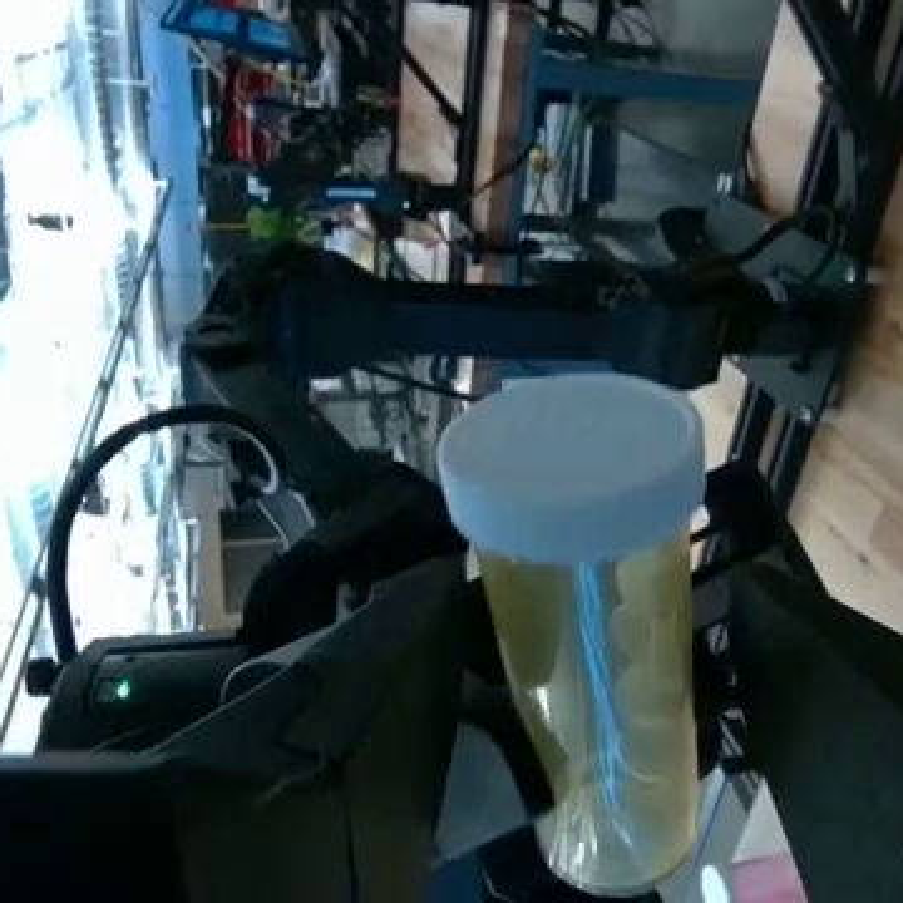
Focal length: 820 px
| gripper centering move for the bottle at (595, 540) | left: 4 mm, then up: 18 mm |
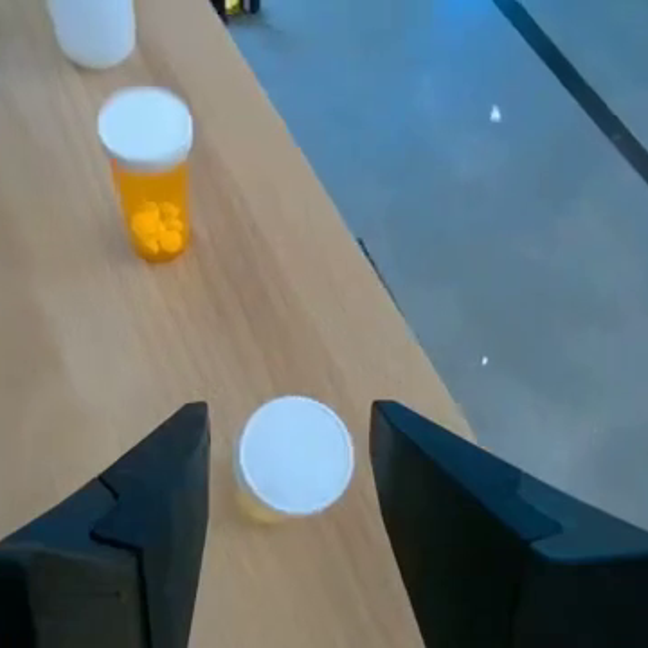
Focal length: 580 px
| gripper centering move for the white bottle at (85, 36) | left: 75 mm, then up: 83 mm |
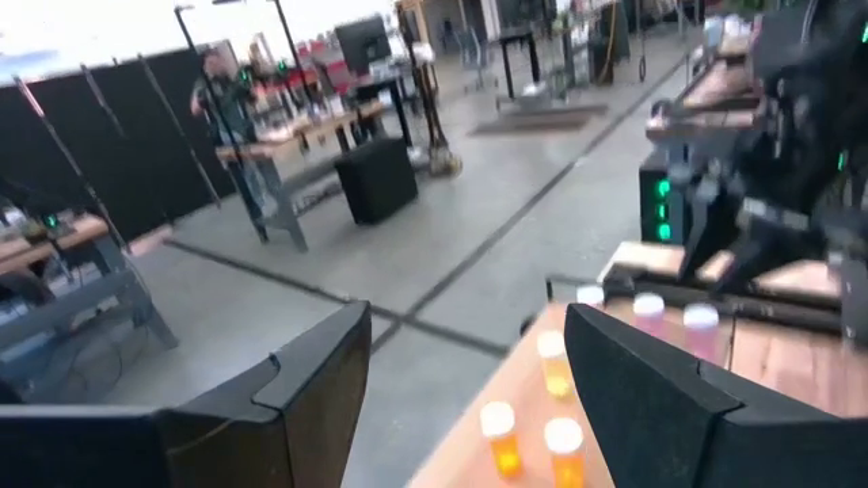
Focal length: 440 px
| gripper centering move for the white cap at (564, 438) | right: 82 mm, then down: 183 mm |
